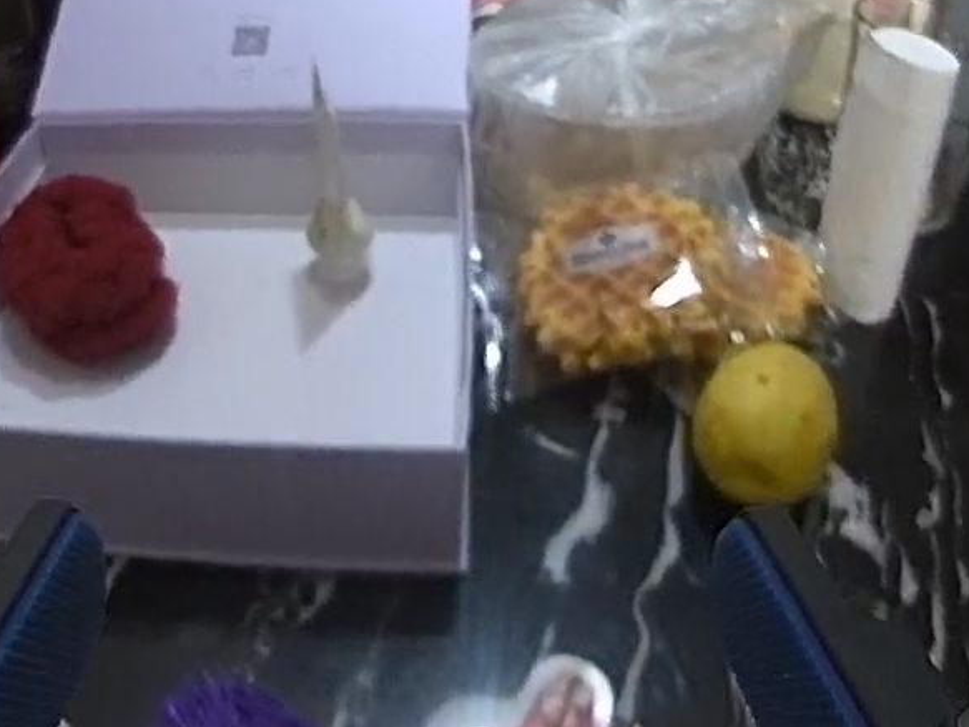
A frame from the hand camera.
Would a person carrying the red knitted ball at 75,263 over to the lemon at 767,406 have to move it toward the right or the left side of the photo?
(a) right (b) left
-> a
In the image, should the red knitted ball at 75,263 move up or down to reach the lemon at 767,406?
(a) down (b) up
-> a
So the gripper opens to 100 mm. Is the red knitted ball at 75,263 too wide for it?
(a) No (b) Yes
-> a
